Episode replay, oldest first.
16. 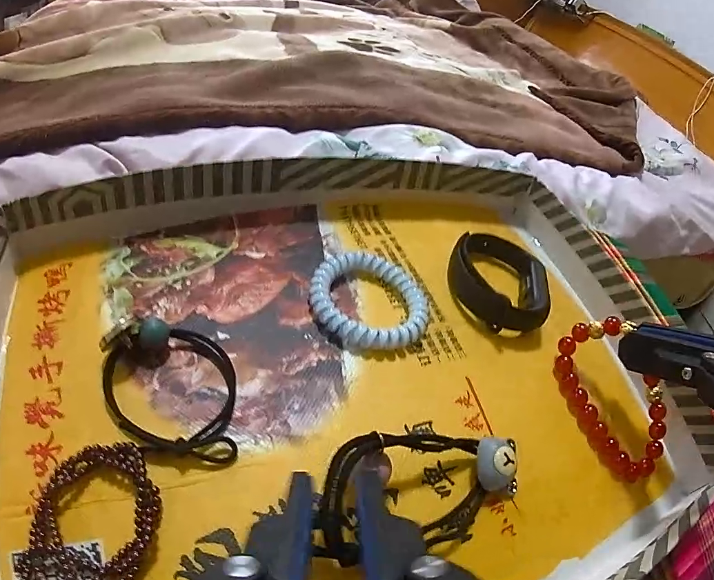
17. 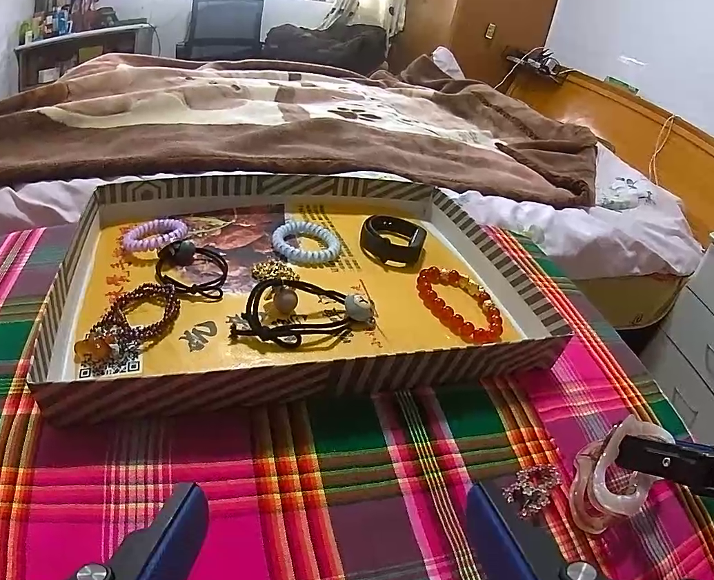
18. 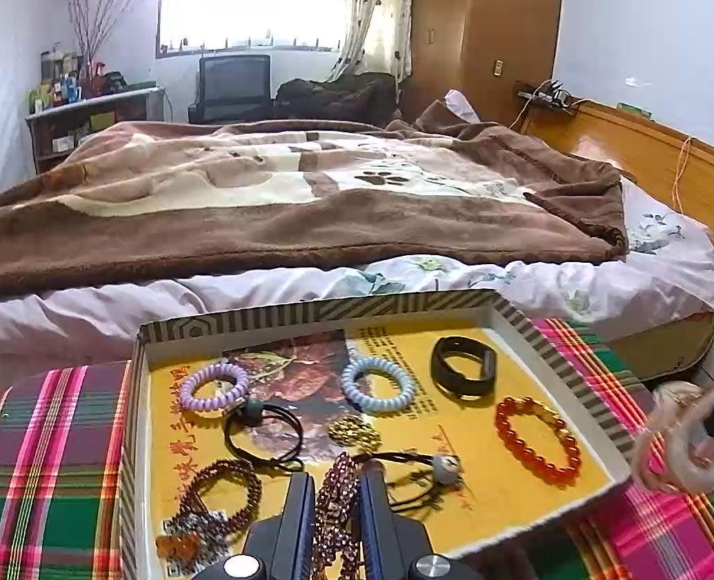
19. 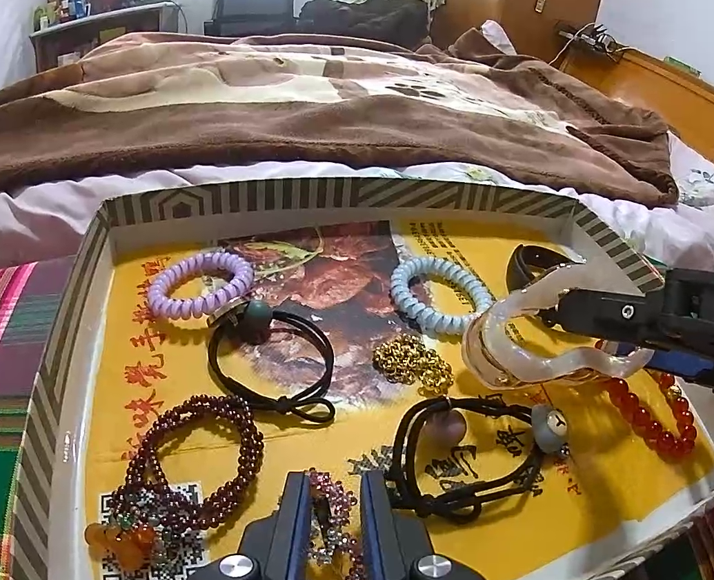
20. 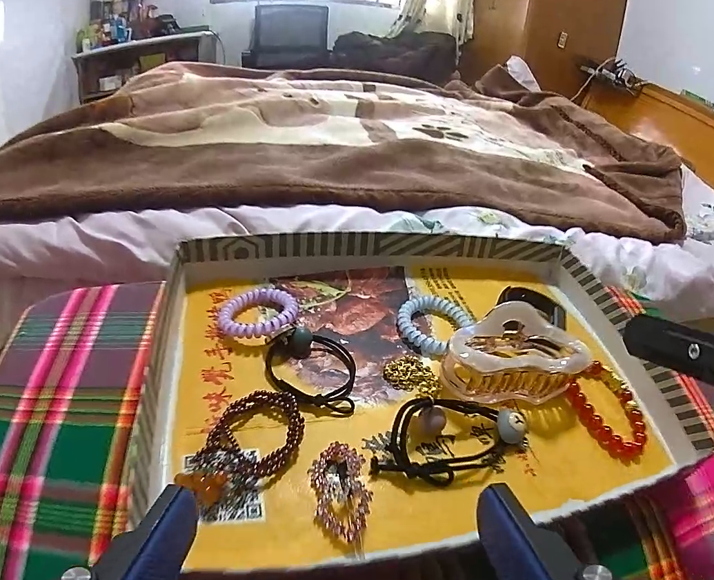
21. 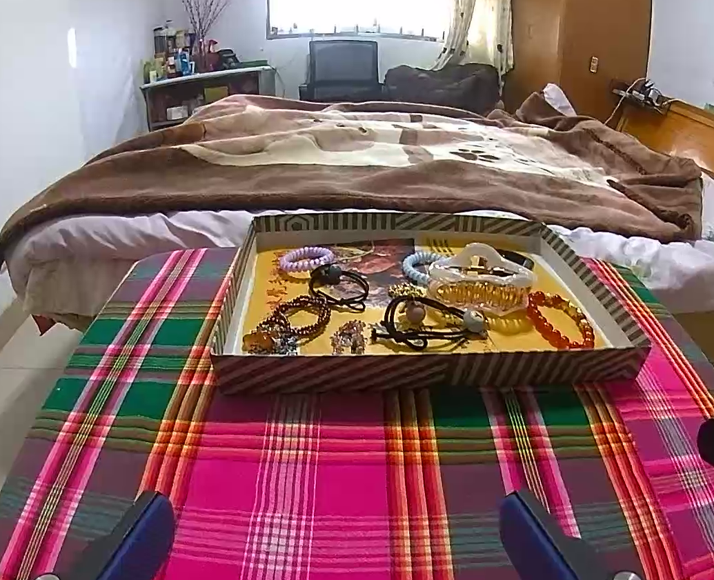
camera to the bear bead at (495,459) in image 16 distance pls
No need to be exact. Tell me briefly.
It's roughly 14 centimeters from the lens.
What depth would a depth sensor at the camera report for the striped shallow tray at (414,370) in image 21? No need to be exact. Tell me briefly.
Estimated at 26 centimeters.
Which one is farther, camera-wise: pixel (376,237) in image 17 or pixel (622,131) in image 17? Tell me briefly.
Pixel (622,131) in image 17 is the more distant one.
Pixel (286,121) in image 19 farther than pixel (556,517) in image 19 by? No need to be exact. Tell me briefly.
About 43 centimeters.
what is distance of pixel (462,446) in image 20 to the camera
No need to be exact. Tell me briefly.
Pixel (462,446) in image 20 sits about 21 centimeters away.
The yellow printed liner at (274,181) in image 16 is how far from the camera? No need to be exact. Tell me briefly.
About 22 centimeters.
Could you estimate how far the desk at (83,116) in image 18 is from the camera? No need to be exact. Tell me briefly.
191 centimeters or so.
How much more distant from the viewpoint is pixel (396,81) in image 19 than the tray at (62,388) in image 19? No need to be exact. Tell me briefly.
By about 85 centimeters.
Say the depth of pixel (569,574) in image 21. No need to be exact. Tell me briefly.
Roughly 6 centimeters.
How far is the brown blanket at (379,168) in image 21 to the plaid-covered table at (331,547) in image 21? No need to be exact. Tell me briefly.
81 centimeters
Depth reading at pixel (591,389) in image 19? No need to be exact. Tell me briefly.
About 19 centimeters from the camera.
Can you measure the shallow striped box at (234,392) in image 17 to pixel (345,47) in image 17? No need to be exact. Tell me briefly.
Straight line: 239 centimeters.
